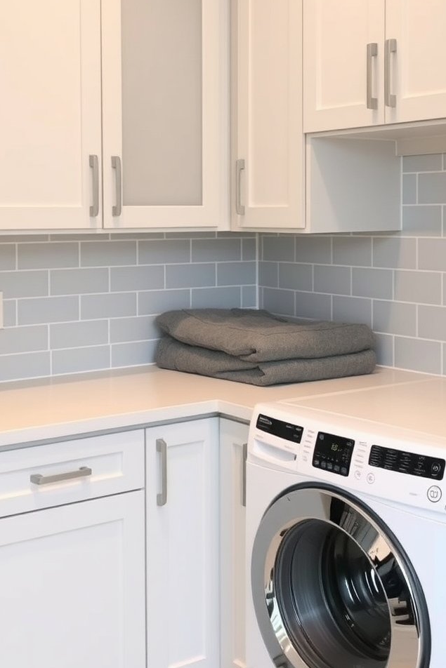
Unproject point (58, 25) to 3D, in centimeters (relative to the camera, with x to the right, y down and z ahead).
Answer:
(-45, -85, 260)

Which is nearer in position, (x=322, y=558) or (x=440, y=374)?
(x=322, y=558)

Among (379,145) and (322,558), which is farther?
(379,145)

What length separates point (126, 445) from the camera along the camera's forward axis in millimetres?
2483

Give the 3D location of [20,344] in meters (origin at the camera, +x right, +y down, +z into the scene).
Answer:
(-0.61, 0.03, 2.93)

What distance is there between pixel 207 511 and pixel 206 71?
1.33 m

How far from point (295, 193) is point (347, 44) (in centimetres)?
46

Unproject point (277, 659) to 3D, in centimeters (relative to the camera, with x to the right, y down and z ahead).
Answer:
(13, 77, 233)

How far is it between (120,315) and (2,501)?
3.17 feet

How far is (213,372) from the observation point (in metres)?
2.91

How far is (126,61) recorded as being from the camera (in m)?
2.76

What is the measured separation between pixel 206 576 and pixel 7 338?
3.00ft

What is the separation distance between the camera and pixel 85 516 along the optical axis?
244 cm

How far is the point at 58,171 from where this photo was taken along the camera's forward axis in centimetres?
264

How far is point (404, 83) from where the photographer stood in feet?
7.86

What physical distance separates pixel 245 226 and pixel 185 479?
83 centimetres

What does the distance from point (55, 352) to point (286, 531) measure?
107 centimetres

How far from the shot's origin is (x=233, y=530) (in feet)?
8.61

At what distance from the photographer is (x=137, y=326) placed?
10.4 ft

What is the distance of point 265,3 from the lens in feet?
9.29
